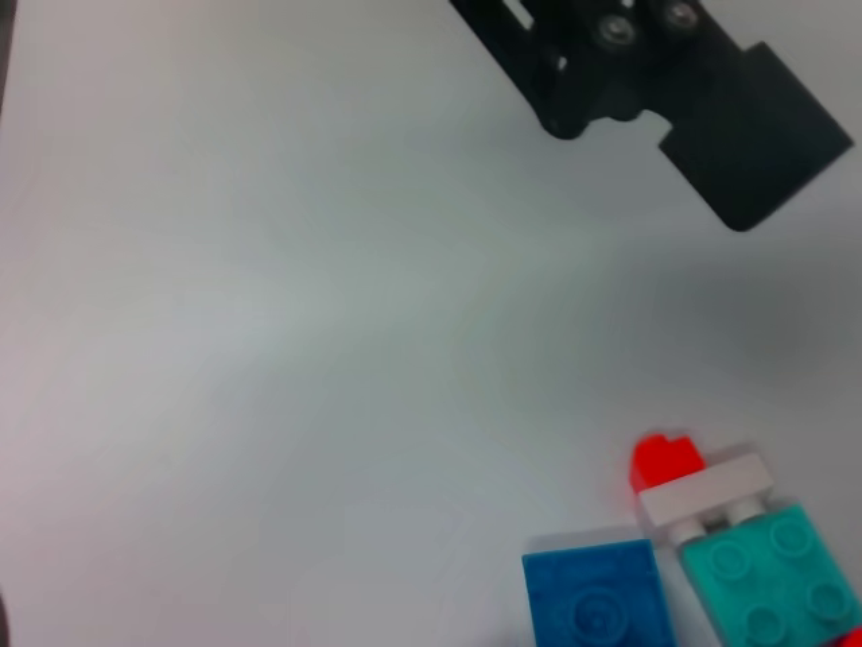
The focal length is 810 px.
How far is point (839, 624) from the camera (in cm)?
18.3
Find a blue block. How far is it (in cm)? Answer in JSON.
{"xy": [597, 596], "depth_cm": 19.4}
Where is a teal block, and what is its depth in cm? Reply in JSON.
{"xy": [771, 585], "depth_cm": 19.1}
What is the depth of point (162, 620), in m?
0.217
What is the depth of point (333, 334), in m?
0.260
